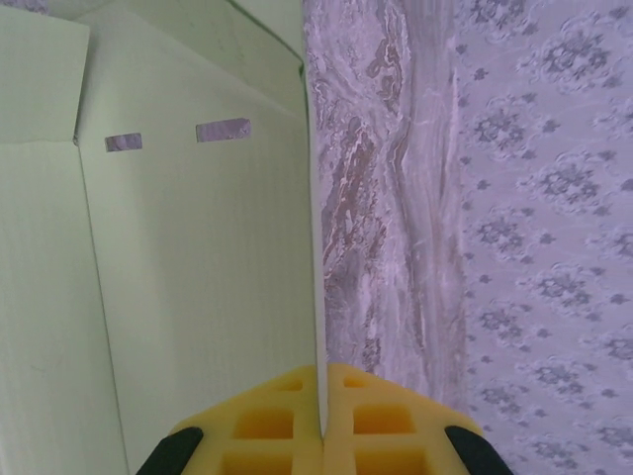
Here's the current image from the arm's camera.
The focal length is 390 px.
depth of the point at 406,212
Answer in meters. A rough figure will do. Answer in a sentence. It's about 0.33 m away.
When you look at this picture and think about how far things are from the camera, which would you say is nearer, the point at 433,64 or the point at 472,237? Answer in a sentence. The closer one is the point at 433,64.
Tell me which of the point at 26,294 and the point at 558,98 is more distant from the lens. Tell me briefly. Farther: the point at 558,98
